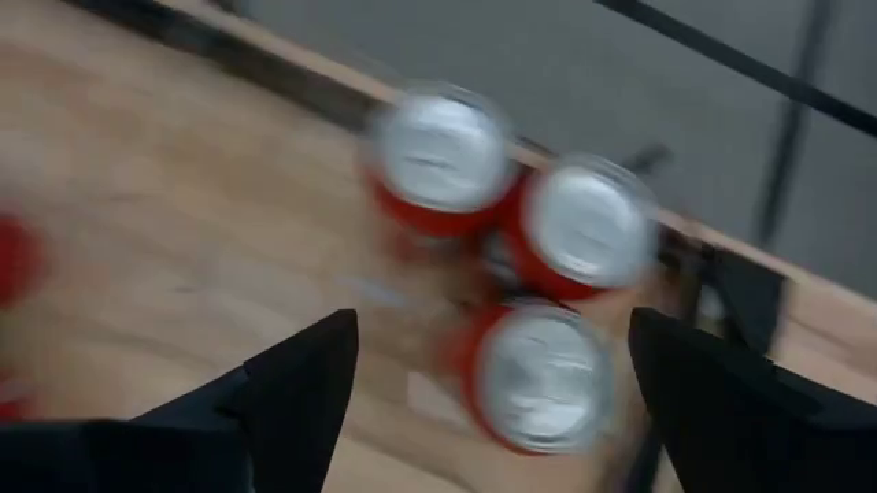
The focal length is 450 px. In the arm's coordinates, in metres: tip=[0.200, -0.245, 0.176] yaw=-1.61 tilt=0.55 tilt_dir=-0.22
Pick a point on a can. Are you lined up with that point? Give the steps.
Can: at (530, 362)
Where the gripper would land: (427, 327)
Offset right in the picture ≈ 0.031 m
Offset up in the picture ≈ -0.014 m
Picture right, in the arm's axes = (cos(yaw), sin(yaw)) = (cos(-1.61), sin(-1.61)) = (-0.039, -0.999)
Picture up, in the arm's axes = (-sin(yaw), cos(yaw)) = (0.999, -0.039)
Move = offset right · picture right + offset up · picture up = 0.031 · (-0.039, -0.999) + (-0.014) · (0.999, -0.039) = (-0.015, -0.030) m
Goal = tip + move = (0.200, -0.245) + (-0.015, -0.030) = (0.185, -0.275) m
Distance to move = √((-0.015)² + (-0.030)²) = 0.034 m
Lined up (within 0.02 m)? 0.034 ≥ 0.02, so no
